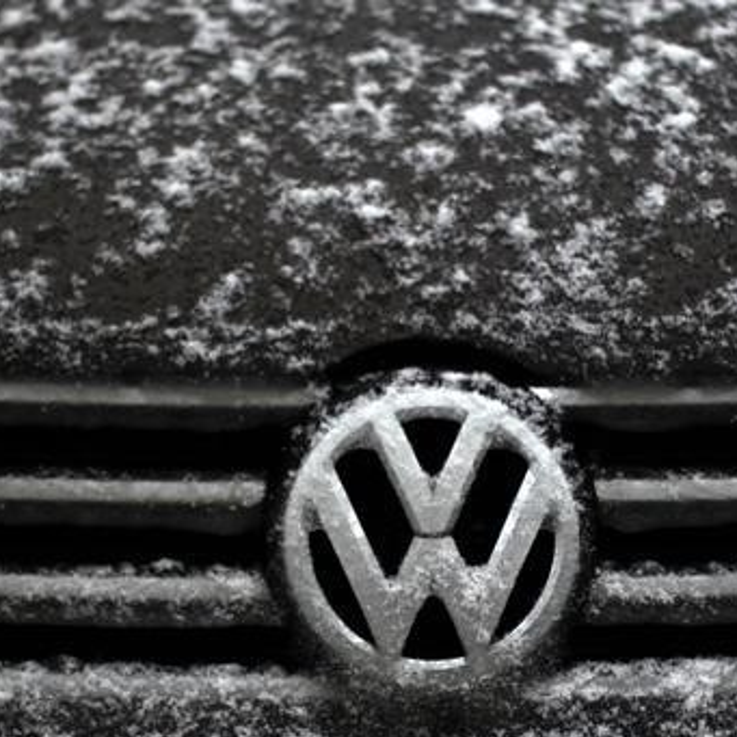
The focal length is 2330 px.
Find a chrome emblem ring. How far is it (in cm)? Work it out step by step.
Position in the image: (431, 537)
Edge pixels: (374, 394), (487, 677)
Apparent size = sqrt((487 - 374)**2 + (677 - 394)**2) = 305 px
Actual size ~ 13.8 cm
Depth = focal length * actual size / apparent size = 2330 * 13.8 / 305 = 105.4 cm
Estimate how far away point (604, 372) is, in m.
1.08
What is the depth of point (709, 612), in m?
1.09
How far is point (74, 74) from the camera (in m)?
1.13
